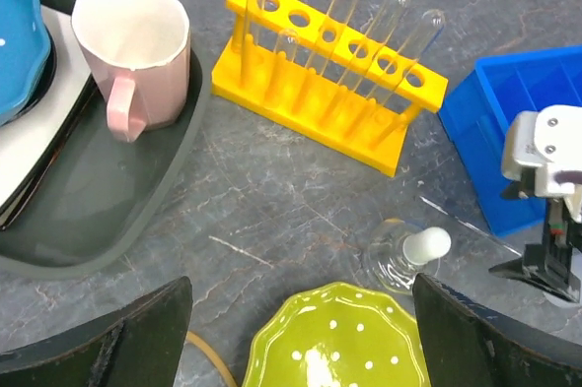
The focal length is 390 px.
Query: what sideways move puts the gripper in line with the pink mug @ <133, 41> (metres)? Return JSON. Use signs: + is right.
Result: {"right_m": -0.147}
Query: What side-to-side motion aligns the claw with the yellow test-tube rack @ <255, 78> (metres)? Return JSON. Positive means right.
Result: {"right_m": -0.053}
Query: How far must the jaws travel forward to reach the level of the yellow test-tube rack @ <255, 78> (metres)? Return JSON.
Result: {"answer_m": 0.324}
